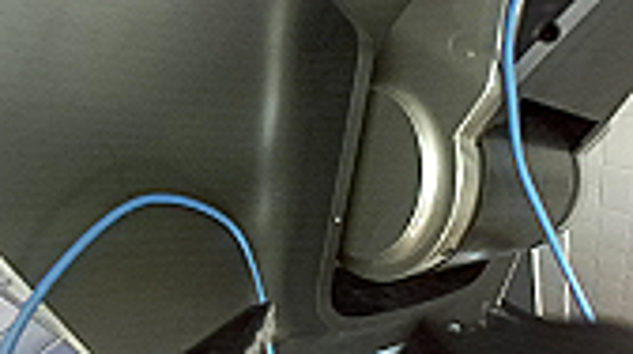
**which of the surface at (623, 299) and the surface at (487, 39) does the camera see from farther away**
The surface at (623, 299)

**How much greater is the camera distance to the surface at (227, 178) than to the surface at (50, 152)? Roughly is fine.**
5 centimeters

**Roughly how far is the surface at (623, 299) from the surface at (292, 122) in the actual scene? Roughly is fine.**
143 centimeters

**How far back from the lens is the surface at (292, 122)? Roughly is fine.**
20 centimeters

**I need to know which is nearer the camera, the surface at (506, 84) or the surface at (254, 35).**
The surface at (506, 84)

